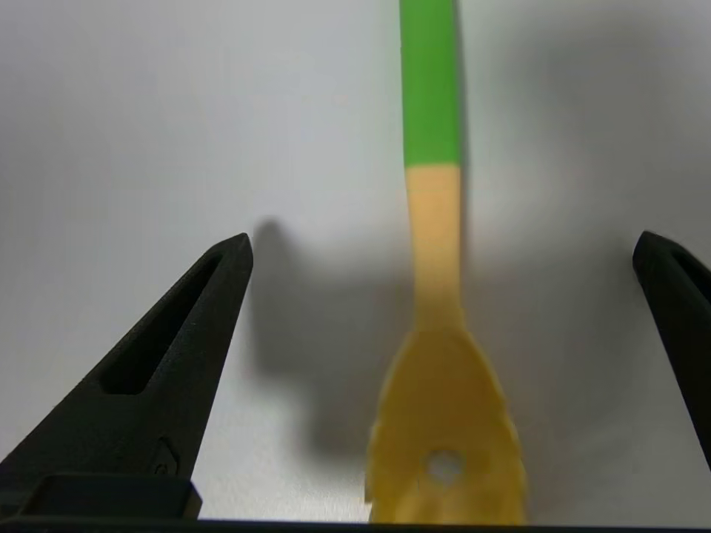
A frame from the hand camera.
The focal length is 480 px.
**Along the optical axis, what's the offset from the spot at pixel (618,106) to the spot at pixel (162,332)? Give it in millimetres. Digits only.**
-43

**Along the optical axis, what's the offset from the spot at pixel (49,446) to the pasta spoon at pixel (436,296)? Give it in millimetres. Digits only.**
53

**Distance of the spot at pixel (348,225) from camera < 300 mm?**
Yes

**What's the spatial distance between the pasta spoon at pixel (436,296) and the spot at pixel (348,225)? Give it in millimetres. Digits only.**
33

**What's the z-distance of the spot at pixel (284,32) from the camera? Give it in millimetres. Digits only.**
149

